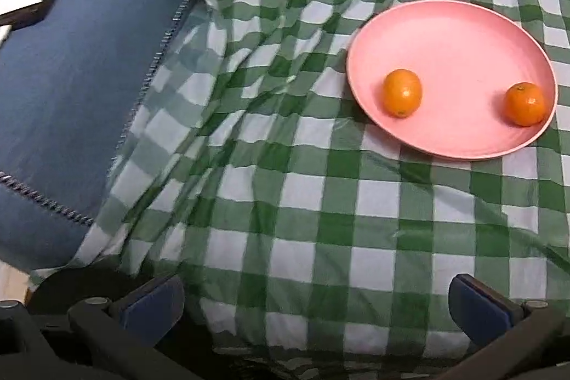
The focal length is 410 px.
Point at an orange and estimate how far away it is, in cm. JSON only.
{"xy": [400, 92], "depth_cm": 33.5}
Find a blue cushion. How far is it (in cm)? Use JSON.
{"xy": [35, 147], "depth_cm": 23.9}
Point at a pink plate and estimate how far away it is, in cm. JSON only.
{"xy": [465, 50], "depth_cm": 37.9}
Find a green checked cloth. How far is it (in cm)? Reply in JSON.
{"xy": [318, 243], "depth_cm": 31.0}
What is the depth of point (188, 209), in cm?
32.0
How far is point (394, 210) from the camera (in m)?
0.32
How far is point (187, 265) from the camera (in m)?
0.31
